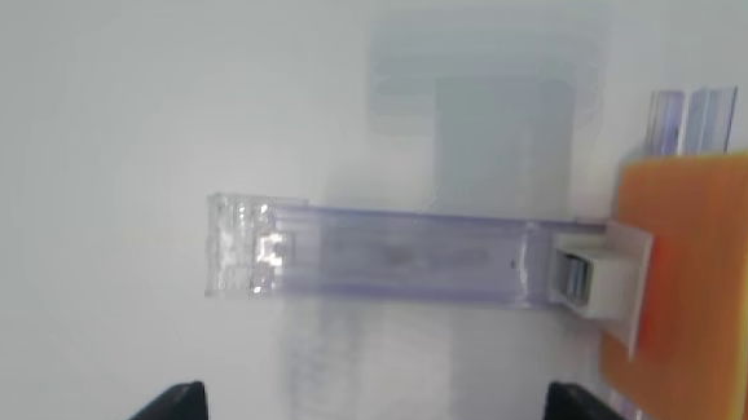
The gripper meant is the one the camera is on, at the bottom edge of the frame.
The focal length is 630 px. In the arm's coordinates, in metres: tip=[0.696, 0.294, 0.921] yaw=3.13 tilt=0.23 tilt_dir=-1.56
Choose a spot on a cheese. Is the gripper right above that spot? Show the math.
Cheese: pixel (694, 290)
Spot straight below the gripper: (372, 281)
Offset right in the image ≈ 0.089 m
Offset up in the image ≈ 0.011 m
Image right, in the arm's axes = (cos(yaw), sin(yaw)) = (cos(3.13), sin(3.13)) = (-1.000, 0.012)
Image up, in the arm's axes = (-sin(yaw), cos(yaw)) = (-0.012, -1.000)
Move = offset right × image right + offset up × image up = 0.089 × (-1.000, 0.012) + 0.011 × (-0.012, -1.000) = (-0.089, -0.010) m
Goal = tip + move = (0.696, 0.294) + (-0.089, -0.010) = (0.607, 0.284) m
Length of the move = √((-0.089)² + (-0.010)²) = 0.090 m
Lined up (within 0.02 m)? 0.090 ≥ 0.02, so no
